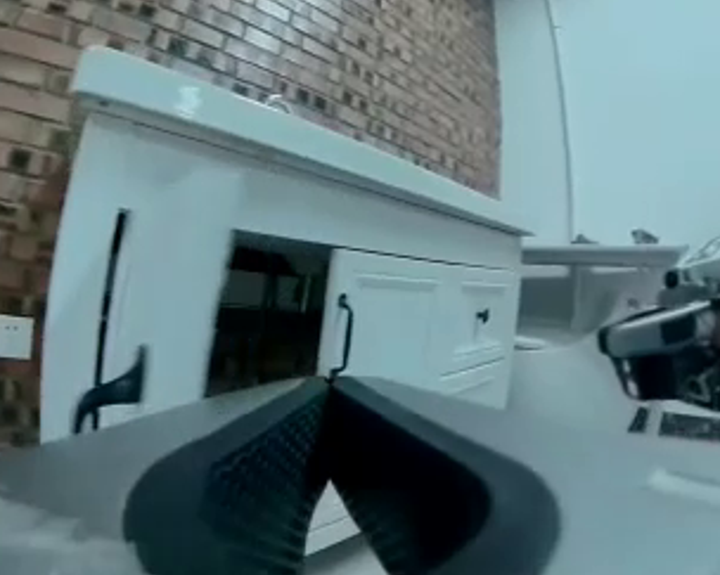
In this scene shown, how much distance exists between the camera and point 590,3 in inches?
60.60

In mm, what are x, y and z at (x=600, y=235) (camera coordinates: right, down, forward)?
(1234, -208, 1687)

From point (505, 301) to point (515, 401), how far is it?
372 millimetres

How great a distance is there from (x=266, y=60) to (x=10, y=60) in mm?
622

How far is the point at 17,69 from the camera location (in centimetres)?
41.0

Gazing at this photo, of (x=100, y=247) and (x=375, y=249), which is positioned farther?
(x=375, y=249)

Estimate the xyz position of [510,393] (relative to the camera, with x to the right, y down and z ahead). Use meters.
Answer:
(0.480, 0.354, 1.157)

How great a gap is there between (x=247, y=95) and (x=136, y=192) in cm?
61.3

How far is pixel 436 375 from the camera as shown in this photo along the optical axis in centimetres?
77.0

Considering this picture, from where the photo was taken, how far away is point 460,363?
2.765 ft

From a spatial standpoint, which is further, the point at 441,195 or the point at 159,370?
the point at 441,195

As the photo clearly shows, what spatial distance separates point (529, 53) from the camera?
182.3 cm

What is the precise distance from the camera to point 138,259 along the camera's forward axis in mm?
322

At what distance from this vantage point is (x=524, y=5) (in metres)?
1.79

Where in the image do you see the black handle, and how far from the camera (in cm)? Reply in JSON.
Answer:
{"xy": [117, 391], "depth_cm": 32.3}

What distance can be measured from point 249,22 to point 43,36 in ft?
1.71

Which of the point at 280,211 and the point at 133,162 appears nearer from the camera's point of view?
the point at 133,162

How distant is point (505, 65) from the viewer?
1917 mm
